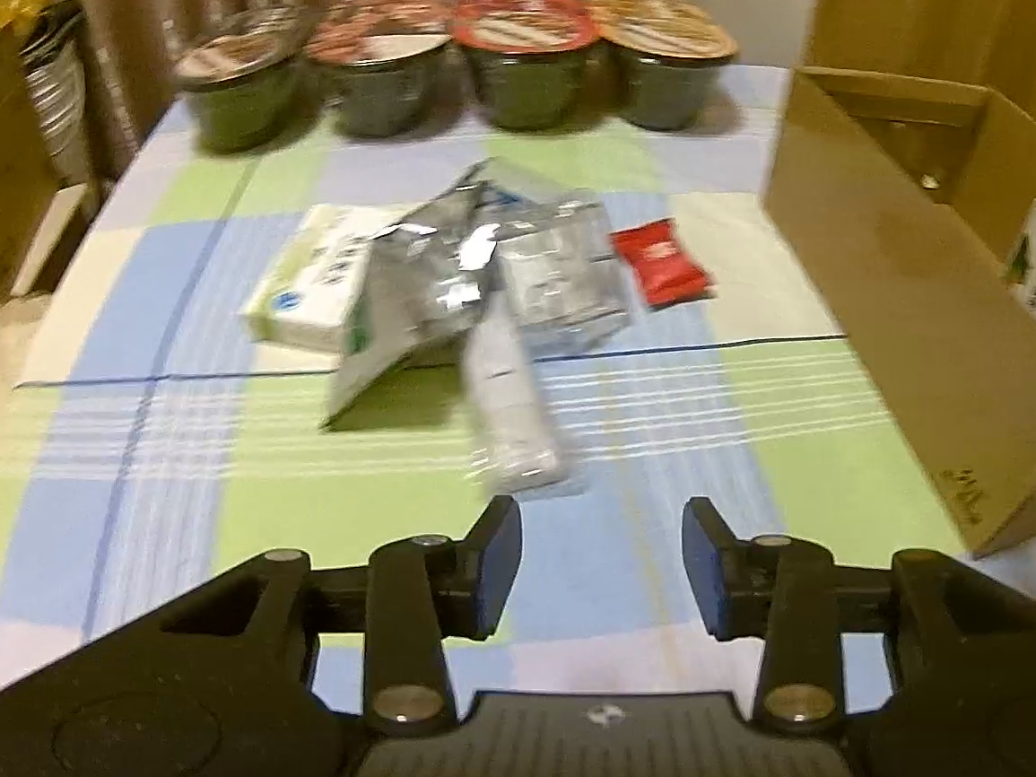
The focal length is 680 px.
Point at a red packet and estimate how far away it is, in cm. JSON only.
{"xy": [664, 267], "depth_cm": 44.5}
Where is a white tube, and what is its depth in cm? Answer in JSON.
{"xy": [511, 397], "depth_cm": 35.5}
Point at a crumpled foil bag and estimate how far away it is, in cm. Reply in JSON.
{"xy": [413, 290], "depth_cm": 36.9}
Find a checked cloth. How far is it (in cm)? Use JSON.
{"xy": [170, 478], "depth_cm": 30.9}
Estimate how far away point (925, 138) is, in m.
0.511
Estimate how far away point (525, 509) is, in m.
0.328
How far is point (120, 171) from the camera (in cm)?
128.9
